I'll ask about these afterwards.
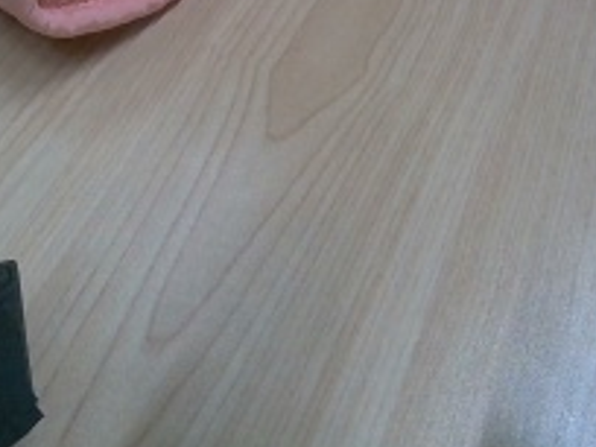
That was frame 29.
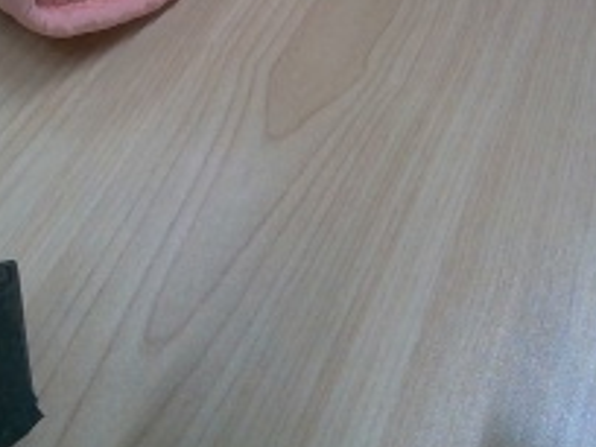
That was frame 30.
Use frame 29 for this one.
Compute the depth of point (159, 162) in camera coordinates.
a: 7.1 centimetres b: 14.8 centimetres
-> b
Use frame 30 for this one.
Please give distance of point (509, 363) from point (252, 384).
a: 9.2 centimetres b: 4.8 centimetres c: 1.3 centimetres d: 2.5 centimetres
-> b
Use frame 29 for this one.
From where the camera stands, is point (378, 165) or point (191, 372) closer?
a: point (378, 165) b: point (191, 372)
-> b
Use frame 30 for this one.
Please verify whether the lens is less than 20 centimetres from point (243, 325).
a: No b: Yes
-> b
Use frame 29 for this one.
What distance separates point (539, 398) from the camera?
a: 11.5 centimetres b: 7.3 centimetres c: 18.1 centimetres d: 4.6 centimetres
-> a
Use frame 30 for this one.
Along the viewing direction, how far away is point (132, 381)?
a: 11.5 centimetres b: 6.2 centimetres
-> a
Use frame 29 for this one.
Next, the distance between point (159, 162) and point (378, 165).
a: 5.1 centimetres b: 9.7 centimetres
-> a
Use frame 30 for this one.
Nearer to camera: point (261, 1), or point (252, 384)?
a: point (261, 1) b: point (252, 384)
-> b
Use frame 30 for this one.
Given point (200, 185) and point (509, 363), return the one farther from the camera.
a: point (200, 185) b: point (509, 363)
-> a
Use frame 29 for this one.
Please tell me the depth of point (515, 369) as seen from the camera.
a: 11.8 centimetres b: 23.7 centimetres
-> a
